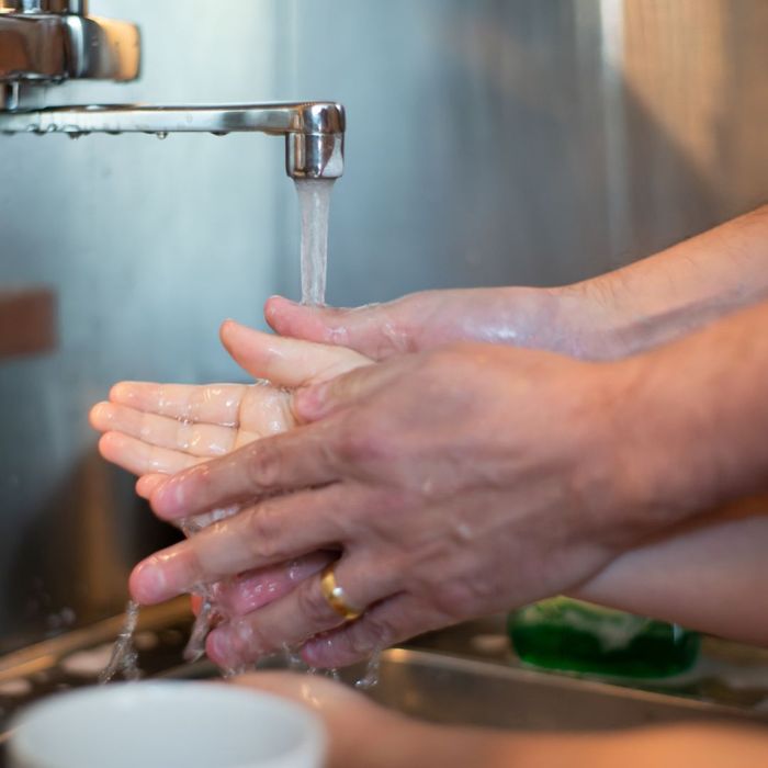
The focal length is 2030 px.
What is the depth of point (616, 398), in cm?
66.4
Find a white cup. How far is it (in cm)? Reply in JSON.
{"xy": [166, 729], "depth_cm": 55.7}
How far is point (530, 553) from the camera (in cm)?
68.7
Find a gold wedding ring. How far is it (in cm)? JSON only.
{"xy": [337, 595], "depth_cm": 71.9}
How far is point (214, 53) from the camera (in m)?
0.975
